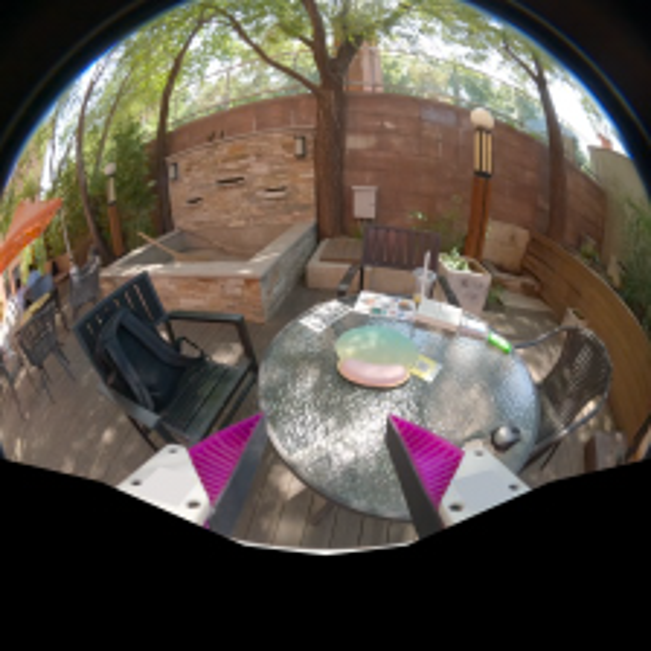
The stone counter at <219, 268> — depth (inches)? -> It's roughly 78 in from the lens.
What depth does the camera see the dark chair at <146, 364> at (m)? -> The camera is 0.83 m from the dark chair at <146, 364>.
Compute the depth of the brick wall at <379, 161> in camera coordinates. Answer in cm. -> Looks like 290 cm.
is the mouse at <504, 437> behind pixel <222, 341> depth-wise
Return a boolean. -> false
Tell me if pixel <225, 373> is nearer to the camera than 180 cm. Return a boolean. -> true
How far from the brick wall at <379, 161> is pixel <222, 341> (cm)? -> It's about 300 cm.
